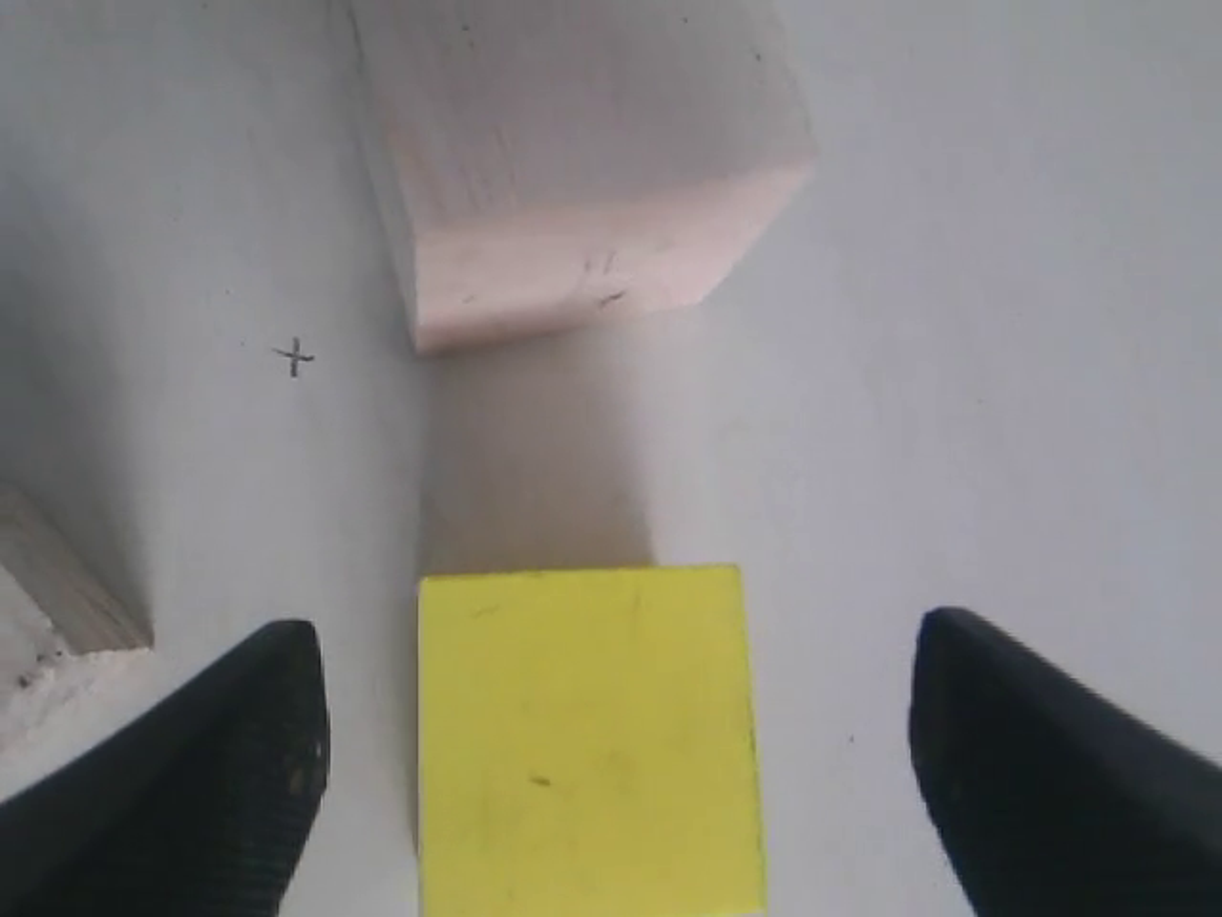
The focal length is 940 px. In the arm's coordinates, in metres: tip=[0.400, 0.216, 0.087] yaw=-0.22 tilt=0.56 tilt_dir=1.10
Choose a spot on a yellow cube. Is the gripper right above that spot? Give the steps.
Yellow cube: pixel (592, 784)
Going straight down, the gripper lands at: (567, 659)
Gap right in the image: about 0.005 m
Gap up in the image: about -0.021 m
Image right, in the arm's axes = (cos(yaw), sin(yaw)) = (cos(-0.22), sin(-0.22)) = (0.976, -0.218)
Image up, in the arm's axes = (-sin(yaw), cos(yaw)) = (0.218, 0.976)
Move = gap right * image right + gap up * image up = 0.005 * (0.976, -0.218) + (-0.021) * (0.218, 0.976) = (0.000, -0.022) m
Goal = tip + move = (0.400, 0.216) + (0.000, -0.022) = (0.400, 0.194) m
Distance to move = sqrt(0.000^2 + (-0.022)^2) = 0.022 m
Lined up (within 0.02 m)? 0.022 >= 0.02, so no
